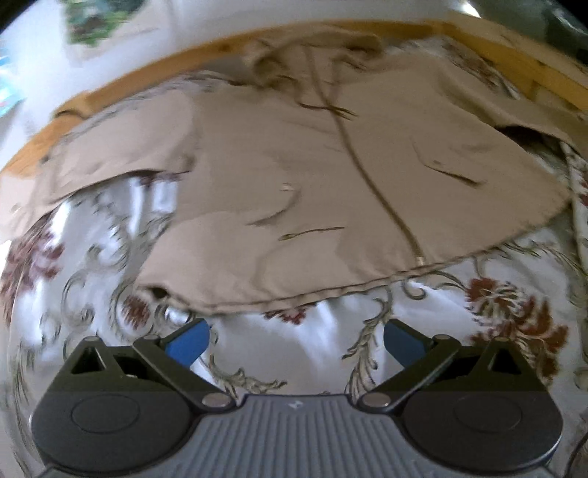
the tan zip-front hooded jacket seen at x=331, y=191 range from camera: 29 cm.
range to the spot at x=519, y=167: 31 cm.
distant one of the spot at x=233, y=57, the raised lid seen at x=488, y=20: Not in the image.
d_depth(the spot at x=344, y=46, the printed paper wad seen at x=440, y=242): Not in this picture.
